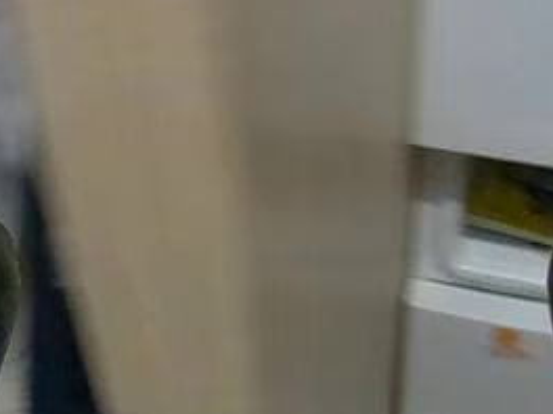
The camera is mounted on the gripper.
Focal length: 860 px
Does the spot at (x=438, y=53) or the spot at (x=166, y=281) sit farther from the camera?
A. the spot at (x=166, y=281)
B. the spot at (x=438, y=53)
B. the spot at (x=438, y=53)
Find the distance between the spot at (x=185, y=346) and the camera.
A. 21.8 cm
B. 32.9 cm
A. 21.8 cm
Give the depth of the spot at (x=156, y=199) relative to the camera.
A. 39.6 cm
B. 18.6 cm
B. 18.6 cm
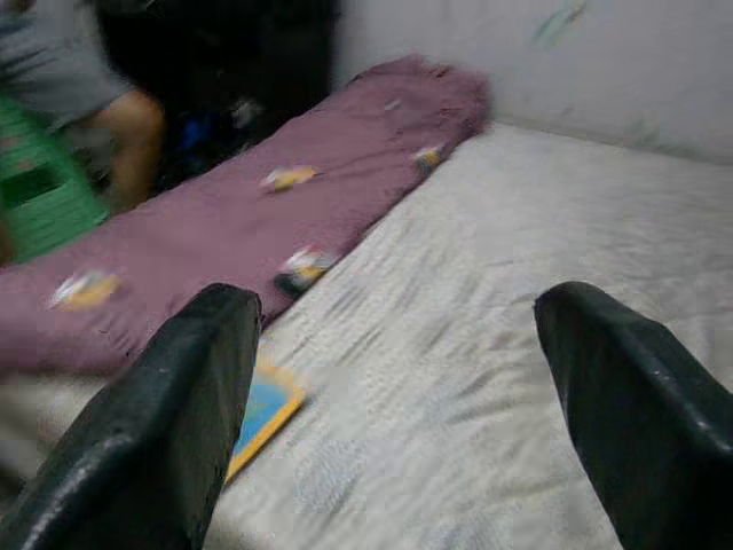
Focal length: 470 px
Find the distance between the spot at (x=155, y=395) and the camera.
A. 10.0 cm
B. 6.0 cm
B. 6.0 cm
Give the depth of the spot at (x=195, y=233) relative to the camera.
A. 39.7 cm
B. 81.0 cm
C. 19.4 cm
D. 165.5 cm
B. 81.0 cm
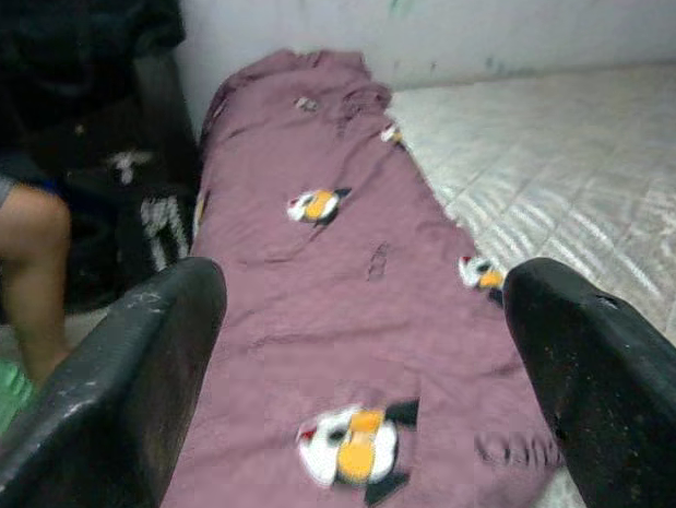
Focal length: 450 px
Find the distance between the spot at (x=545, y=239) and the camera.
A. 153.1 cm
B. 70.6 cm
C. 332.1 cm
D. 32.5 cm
B. 70.6 cm
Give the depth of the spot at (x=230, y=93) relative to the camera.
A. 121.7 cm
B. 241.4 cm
A. 121.7 cm
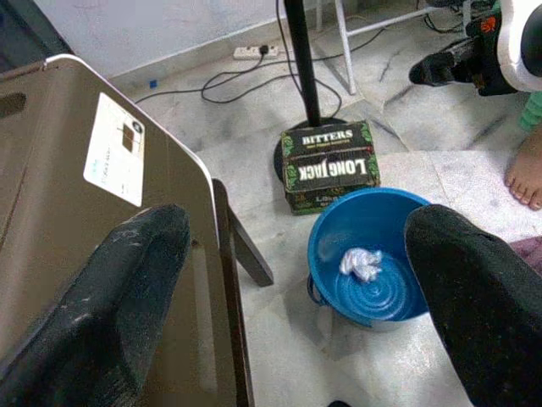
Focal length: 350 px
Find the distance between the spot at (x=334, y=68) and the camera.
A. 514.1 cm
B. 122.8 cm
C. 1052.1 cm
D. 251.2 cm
B. 122.8 cm
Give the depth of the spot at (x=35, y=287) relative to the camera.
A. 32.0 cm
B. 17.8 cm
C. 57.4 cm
B. 17.8 cm
